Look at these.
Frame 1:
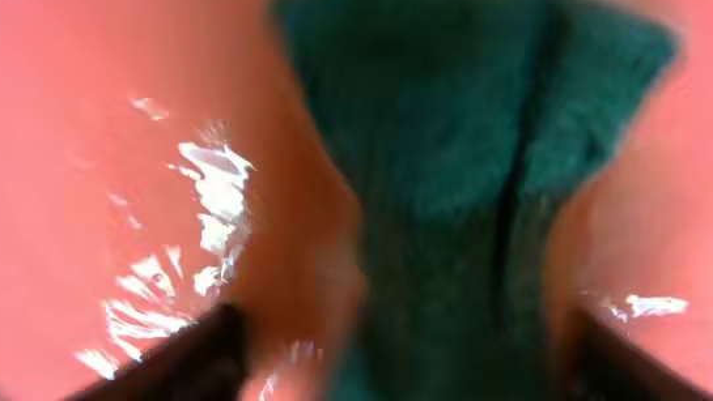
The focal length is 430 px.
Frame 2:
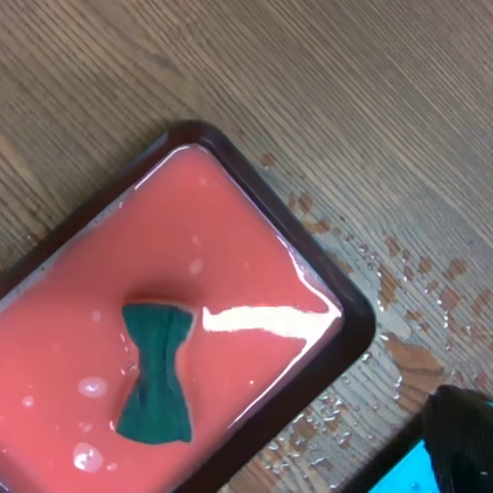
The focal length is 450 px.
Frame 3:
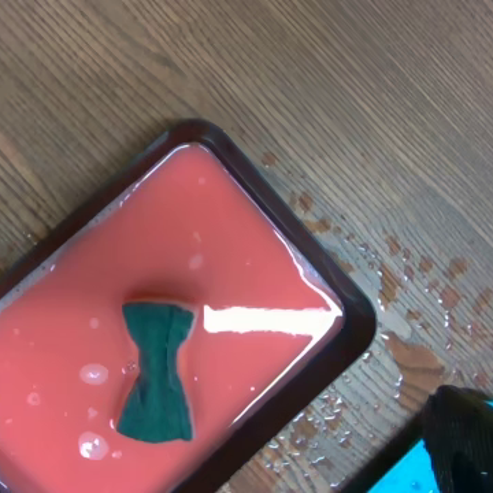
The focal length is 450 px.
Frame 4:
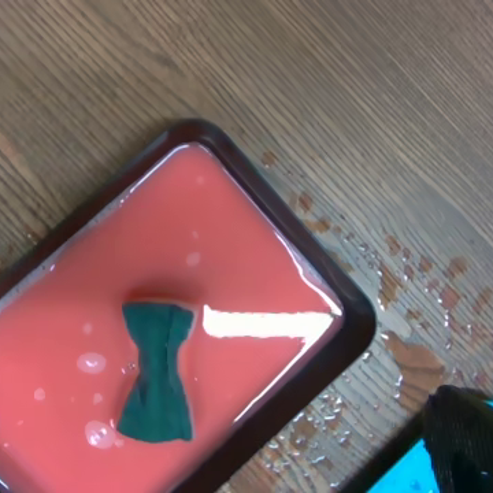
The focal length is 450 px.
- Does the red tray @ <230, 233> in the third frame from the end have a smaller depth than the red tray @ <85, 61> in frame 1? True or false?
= false
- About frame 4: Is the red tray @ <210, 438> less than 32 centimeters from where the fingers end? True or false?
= true
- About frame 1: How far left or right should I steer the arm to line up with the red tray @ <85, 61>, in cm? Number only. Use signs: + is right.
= -5.1
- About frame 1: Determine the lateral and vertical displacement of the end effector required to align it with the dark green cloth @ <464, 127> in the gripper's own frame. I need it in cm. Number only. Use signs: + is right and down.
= 1.2, -4.7
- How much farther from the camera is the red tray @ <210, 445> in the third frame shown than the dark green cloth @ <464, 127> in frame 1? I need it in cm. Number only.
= 23.7
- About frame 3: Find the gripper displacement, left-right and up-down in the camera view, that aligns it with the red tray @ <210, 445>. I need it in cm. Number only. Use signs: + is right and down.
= 0.0, 18.7
